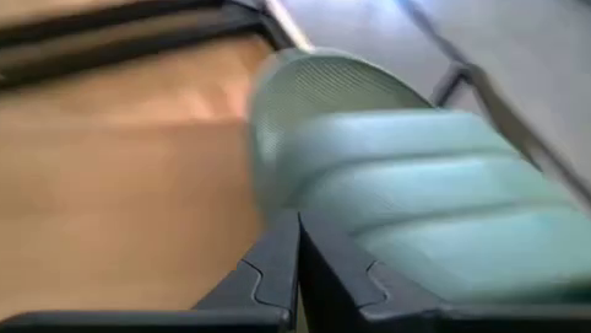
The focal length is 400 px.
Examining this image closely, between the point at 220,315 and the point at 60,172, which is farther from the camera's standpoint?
the point at 60,172

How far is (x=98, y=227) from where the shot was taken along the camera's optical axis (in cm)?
18.1

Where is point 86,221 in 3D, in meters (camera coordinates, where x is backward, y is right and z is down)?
(-0.180, -0.099, 0.026)

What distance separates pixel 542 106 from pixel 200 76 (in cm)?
192.9

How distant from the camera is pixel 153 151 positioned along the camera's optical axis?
20.7 cm

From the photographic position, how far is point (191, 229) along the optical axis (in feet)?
0.638

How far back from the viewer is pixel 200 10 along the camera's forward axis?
1.453ft

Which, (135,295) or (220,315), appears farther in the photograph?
(135,295)

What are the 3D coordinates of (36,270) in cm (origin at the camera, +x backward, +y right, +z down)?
(-16.3, -11.2, 4.5)

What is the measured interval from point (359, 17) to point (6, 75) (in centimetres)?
182.2

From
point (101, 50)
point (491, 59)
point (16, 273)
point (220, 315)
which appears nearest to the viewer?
point (220, 315)

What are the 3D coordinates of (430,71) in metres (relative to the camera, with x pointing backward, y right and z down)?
(-1.849, 0.607, -0.429)

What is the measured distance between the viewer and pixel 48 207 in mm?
177

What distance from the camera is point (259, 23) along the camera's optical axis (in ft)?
1.466

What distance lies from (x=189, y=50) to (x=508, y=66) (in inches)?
77.56

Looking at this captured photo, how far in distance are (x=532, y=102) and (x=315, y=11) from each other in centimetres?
107.3

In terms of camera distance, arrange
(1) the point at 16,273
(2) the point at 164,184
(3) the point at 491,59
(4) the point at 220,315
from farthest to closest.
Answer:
(3) the point at 491,59 → (2) the point at 164,184 → (1) the point at 16,273 → (4) the point at 220,315

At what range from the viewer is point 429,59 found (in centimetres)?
188.8

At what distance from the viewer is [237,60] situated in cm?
41.2

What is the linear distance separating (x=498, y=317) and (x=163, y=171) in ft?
0.619

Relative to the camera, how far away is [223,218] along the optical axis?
20.2cm

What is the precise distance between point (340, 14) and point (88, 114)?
177.6 centimetres
